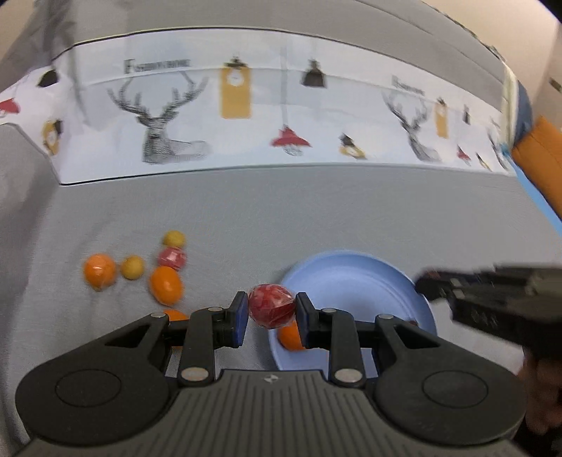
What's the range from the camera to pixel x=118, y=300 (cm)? 24.6 cm
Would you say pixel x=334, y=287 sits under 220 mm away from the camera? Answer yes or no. No
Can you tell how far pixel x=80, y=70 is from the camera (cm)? 32.0 cm
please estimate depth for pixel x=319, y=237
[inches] 14.0 in
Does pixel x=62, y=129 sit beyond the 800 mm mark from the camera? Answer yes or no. No
